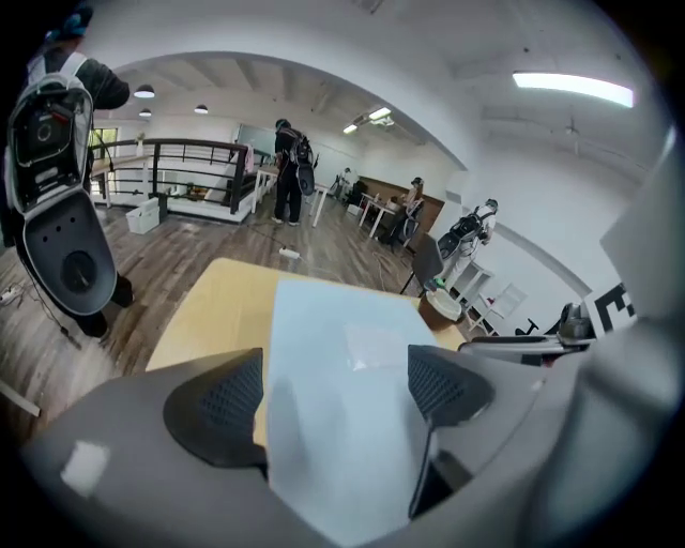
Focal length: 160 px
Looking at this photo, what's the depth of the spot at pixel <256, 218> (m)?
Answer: It's about 2.359 meters away.
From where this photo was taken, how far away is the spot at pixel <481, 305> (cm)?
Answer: About 241.7 centimeters from the camera.
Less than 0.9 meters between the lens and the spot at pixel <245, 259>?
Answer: No.
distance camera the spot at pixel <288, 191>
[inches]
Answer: Roughly 90.5 inches from the viewpoint.
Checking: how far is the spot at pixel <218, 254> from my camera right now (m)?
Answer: About 1.384 meters from the camera.
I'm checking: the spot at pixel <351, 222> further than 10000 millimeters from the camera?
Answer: No.
